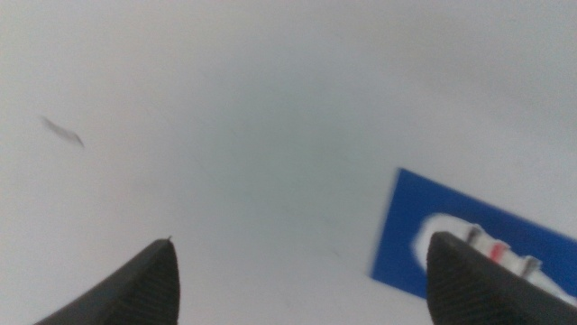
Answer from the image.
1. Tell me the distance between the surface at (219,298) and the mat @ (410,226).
About 17.3cm.
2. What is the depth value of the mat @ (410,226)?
About 35.9cm.
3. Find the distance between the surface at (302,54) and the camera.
About 37.8cm.
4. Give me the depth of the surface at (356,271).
About 34.3cm.
